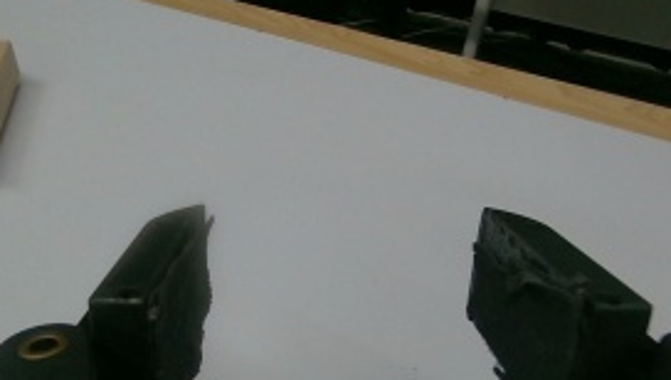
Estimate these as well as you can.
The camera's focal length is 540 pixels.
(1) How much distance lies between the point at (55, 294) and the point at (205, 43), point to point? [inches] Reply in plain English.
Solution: The Euclidean distance from the point at (55, 294) to the point at (205, 43) measures 10.3 inches.
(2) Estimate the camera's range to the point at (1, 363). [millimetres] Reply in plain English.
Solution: The point at (1, 363) appears at a camera distance of 60 millimetres.
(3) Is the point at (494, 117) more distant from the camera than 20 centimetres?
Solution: Yes.
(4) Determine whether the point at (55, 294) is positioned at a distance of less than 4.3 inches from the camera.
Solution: No.
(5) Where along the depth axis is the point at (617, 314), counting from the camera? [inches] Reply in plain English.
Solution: The point at (617, 314) has a depth from the camera of 2.7 inches.
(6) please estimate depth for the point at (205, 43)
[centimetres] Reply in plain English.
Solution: In this image, the depth of the point at (205, 43) is roughly 42.2 centimetres.
